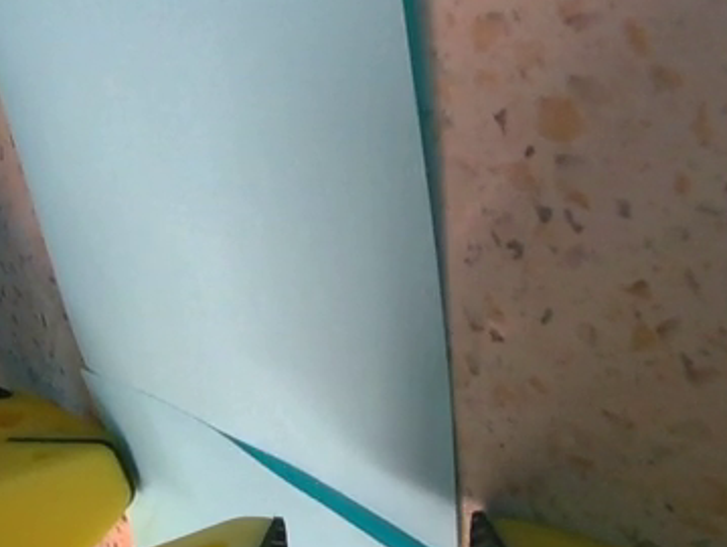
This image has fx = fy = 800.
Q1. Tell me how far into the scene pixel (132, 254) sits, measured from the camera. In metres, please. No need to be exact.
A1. approximately 0.14 metres

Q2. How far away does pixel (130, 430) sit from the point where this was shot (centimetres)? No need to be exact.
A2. approximately 16 centimetres

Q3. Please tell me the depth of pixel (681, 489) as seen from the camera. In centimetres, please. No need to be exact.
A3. approximately 7 centimetres

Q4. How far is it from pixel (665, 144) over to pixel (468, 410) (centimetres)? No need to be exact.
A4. approximately 4 centimetres

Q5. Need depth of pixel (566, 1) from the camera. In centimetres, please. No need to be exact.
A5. approximately 6 centimetres

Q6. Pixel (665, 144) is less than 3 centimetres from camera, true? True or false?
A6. false

